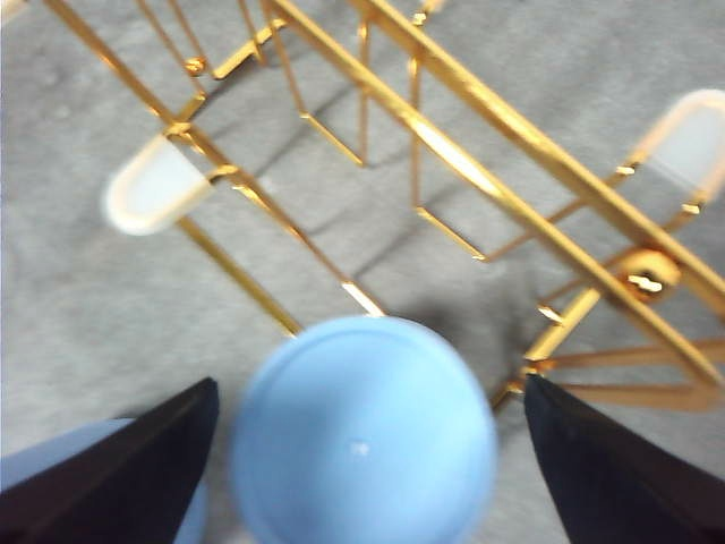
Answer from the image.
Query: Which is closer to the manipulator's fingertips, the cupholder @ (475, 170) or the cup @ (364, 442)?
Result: The cup
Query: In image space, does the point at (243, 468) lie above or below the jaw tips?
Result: Below
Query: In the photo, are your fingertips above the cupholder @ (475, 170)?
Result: No
